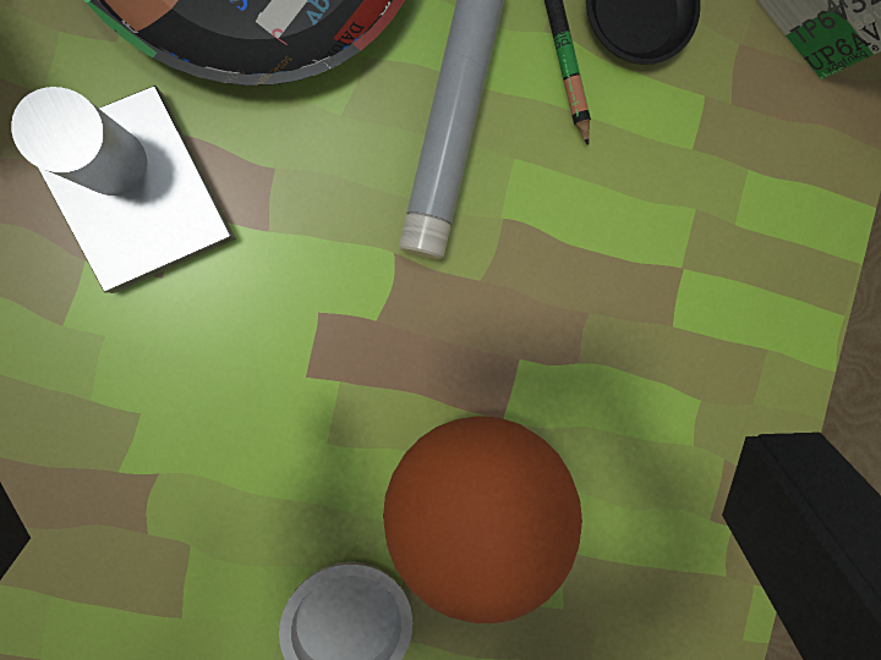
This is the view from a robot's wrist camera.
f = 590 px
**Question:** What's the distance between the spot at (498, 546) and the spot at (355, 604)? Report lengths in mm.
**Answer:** 98

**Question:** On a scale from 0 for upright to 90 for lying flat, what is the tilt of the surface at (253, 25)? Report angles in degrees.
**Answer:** 90

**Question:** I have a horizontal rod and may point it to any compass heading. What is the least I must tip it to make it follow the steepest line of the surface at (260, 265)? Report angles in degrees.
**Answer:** 0

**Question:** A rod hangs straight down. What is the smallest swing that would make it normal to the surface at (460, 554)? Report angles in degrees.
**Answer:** 23

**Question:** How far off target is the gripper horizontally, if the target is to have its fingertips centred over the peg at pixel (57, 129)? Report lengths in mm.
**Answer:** 119

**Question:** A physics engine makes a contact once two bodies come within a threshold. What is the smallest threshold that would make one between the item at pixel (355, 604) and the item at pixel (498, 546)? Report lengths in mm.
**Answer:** 19

